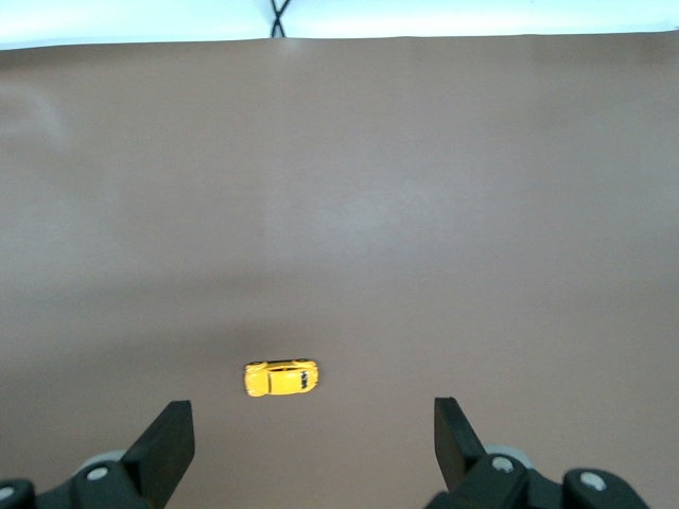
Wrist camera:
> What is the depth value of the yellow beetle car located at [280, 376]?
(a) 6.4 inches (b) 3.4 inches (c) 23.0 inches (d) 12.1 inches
c
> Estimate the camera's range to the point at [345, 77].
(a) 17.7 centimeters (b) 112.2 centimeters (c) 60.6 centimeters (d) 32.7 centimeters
c
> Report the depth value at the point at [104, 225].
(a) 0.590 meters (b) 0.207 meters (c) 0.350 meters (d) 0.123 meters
a
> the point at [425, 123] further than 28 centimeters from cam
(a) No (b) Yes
b
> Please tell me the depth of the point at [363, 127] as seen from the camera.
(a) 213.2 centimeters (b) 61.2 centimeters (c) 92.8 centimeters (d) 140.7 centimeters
b
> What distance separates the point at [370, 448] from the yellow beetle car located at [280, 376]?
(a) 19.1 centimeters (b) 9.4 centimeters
a
